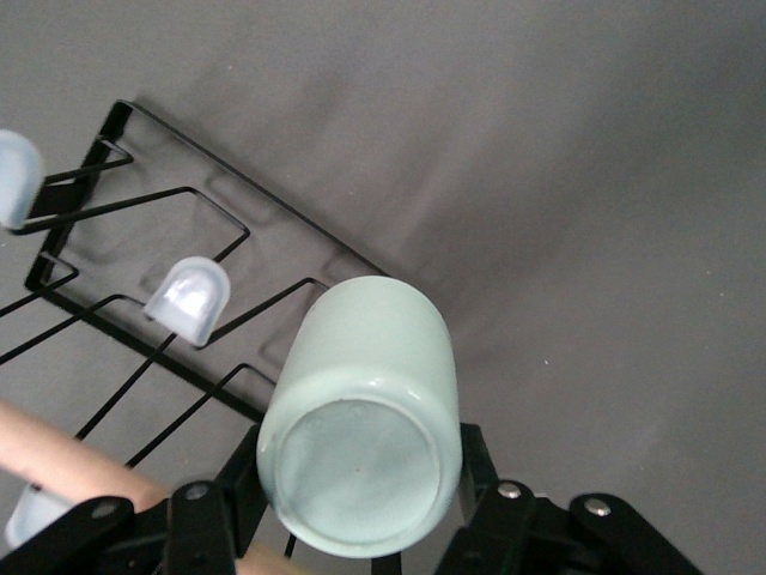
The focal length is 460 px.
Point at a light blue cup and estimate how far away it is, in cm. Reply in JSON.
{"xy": [360, 455], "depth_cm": 12.1}
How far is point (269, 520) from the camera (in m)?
0.336
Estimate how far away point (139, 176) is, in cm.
27.4
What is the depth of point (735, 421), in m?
0.335
